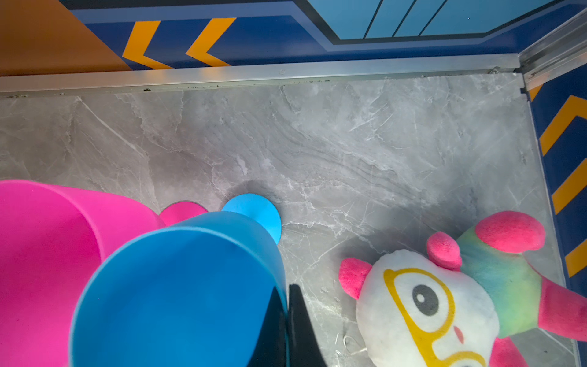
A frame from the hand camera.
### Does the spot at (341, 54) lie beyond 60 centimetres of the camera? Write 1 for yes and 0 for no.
0

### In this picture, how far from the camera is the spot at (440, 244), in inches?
7.8 inches.

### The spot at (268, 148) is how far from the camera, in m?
0.261 metres.

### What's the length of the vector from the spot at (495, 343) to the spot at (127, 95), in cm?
46.8 centimetres.

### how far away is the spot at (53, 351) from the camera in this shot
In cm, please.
10.4 centimetres.

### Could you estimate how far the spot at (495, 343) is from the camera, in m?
0.183 metres.

